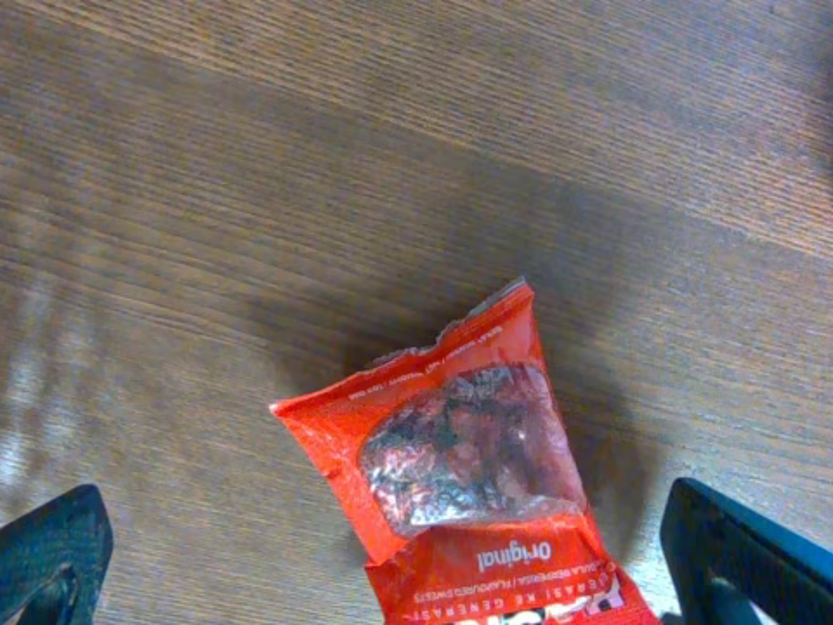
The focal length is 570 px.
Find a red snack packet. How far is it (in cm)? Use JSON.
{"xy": [432, 434], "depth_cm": 21.3}
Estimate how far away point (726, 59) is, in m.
0.233
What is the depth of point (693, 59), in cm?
23.2
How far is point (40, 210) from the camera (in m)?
0.224
